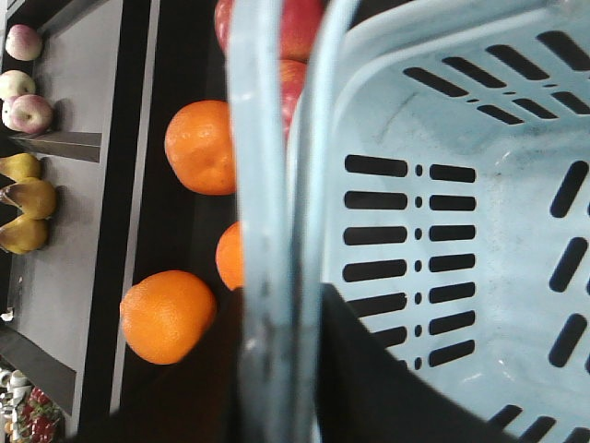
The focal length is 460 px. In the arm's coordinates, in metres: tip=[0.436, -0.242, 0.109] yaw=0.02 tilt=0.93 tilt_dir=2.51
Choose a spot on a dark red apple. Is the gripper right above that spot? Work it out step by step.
Dark red apple: at (304, 31)
Where the gripper would land: (537, 289)
Gap right in the image ≈ -0.148 m
Gap up in the image ≈ 0.195 m
Image right, in the arm's axes = (cos(yaw), sin(yaw)) = (cos(0.02), sin(0.02)) = (1.000, 0.020)
Image up, in the arm's axes = (-sin(yaw), cos(yaw)) = (-0.020, 1.000)
Move = gap right × image right + gap up × image up = -0.148 × (1.000, 0.020) + 0.195 × (-0.020, 1.000) = (-0.152, 0.192) m
New position = tip + move = (0.436, -0.242) + (-0.152, 0.192) = (0.284, -0.050) m
Distance to move = √((-0.152)² + 0.192²) = 0.245 m
Lined up (within 0.02 m)? 0.245 ≥ 0.02, so no
